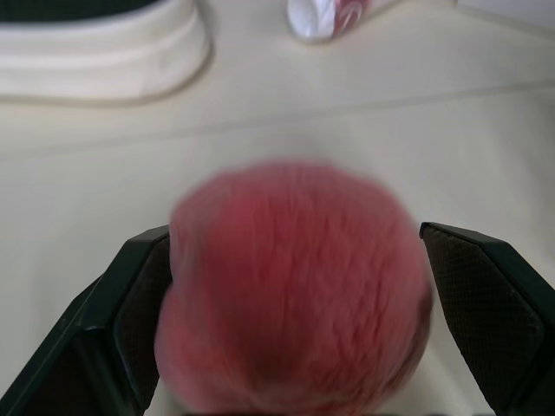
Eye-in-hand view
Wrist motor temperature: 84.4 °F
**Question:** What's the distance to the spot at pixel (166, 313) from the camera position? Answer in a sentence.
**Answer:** The camera is separated from the spot at pixel (166, 313) by 71mm.

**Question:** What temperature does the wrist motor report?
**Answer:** 84.4 °F

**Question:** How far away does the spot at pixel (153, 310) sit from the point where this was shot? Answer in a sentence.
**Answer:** The range from the camera to the spot at pixel (153, 310) is 70mm.

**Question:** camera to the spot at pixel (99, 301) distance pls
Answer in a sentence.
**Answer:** The distance between the camera and the spot at pixel (99, 301) comes out to 62mm.

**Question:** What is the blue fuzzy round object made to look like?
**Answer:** It's pinkish red, not blue.

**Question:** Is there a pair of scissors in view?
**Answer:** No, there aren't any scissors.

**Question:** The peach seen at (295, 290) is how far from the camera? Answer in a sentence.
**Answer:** The depth at the peach seen at (295, 290) is 65mm.

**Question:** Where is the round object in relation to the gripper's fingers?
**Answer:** The round object is between the two dark gripper fingers.

